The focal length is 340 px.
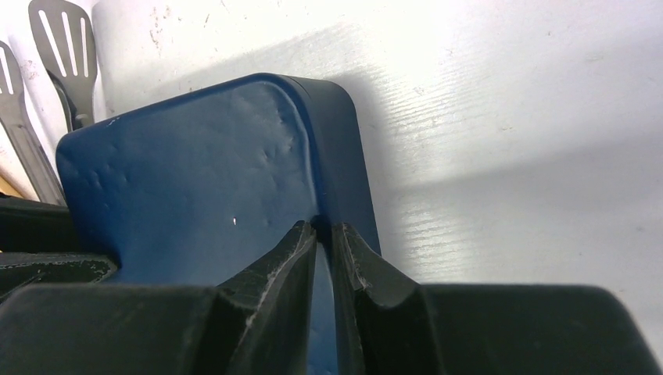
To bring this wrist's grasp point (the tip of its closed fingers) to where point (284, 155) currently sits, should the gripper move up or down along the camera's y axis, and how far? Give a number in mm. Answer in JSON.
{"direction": "up", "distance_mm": 32}

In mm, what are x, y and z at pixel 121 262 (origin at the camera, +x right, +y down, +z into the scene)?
(-130, 47, 211)

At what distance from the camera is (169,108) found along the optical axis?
17.0cm

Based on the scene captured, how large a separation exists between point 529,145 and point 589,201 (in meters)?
0.038

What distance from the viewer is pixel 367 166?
20.1 centimetres

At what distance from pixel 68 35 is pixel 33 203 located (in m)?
0.129

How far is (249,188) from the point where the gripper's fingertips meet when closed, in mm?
41

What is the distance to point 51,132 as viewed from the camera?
32.8 centimetres

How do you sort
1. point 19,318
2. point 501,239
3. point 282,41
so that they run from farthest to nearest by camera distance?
point 282,41 → point 501,239 → point 19,318

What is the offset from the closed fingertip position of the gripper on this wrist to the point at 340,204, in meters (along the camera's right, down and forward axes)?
(0.008, -0.010, 0.007)

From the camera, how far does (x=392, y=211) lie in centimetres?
20.1

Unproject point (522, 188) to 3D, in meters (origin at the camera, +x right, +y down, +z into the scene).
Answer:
(0.097, 0.001, 0.170)

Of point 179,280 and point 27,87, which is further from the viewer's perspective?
point 27,87

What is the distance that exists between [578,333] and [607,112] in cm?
16.3

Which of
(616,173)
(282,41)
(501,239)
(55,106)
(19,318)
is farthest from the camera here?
(55,106)

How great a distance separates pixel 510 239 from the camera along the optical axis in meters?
0.177

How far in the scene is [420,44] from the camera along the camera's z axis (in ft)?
0.575

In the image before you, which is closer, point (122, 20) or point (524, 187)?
point (524, 187)

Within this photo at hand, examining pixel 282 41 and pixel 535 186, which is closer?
pixel 535 186

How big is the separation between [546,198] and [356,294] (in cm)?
13.9

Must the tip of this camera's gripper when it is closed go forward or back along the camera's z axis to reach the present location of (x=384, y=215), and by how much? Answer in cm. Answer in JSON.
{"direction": "forward", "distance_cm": 5.4}

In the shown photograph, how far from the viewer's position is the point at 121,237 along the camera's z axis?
0.676ft

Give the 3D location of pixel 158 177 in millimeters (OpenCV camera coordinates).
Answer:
(-93, -5, 184)

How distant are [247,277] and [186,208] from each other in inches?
4.40

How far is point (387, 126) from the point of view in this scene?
0.628ft

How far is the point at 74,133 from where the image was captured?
203 mm

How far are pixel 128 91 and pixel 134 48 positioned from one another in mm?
34
